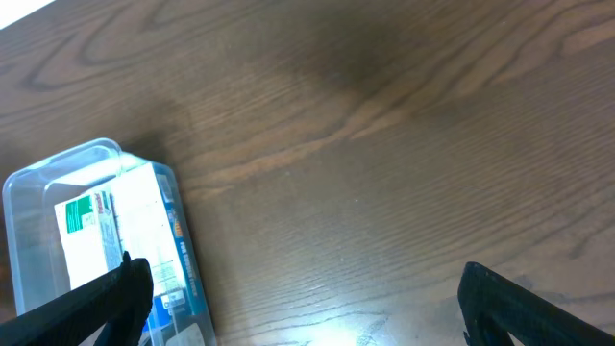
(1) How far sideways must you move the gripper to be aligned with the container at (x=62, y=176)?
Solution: 0.252 m left
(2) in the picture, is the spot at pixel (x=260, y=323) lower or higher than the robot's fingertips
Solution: lower
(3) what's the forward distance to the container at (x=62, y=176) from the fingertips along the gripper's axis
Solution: approximately 0.216 m
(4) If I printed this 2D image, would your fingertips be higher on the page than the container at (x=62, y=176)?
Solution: no
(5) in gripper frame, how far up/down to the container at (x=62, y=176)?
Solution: 0.066 m down
